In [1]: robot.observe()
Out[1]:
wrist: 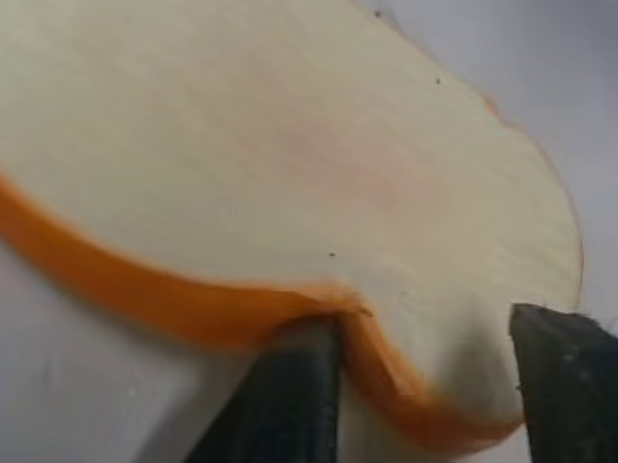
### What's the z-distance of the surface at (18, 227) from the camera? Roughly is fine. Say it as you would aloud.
ten centimetres

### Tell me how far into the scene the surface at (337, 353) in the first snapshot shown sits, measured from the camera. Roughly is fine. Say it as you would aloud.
ten centimetres

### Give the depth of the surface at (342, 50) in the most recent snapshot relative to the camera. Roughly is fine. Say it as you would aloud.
fifteen centimetres

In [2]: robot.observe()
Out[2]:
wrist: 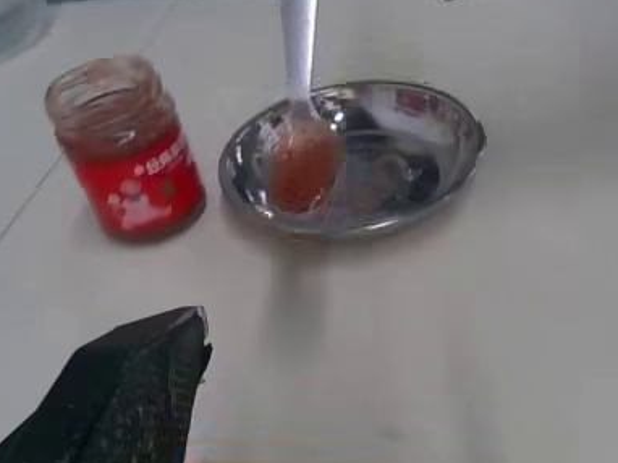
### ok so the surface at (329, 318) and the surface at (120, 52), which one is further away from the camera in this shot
the surface at (120, 52)

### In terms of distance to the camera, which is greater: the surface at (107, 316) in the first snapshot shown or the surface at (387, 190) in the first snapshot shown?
the surface at (387, 190) in the first snapshot shown

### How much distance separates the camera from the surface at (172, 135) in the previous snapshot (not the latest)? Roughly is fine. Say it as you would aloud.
eleven centimetres

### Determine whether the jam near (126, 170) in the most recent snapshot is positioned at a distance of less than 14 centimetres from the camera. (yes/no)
no

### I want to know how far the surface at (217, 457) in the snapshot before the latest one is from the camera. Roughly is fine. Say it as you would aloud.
eight centimetres

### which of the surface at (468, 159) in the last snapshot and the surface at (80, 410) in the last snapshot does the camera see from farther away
the surface at (468, 159) in the last snapshot

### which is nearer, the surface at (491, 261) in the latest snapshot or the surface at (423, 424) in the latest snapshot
the surface at (423, 424) in the latest snapshot

